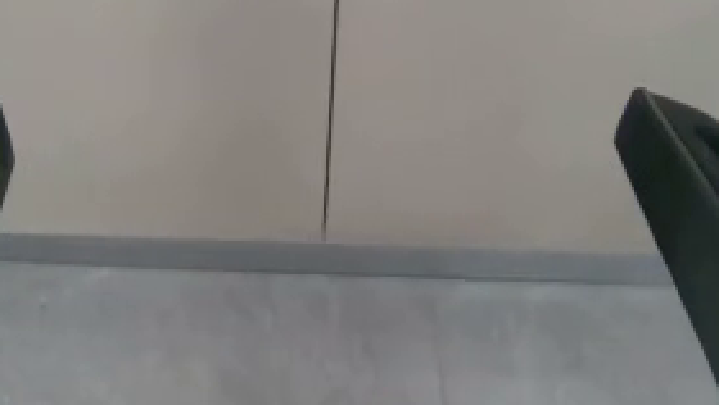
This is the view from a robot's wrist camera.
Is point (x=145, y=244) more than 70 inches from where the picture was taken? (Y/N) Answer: N.
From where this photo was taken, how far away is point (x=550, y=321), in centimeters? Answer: About 88.1 centimeters.
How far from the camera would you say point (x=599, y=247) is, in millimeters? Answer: About 822 millimeters.
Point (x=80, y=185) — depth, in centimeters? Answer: About 71.9 centimeters.
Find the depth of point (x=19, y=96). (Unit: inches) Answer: About 25.3 inches.
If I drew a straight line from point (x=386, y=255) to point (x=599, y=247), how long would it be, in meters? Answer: About 0.205 meters.
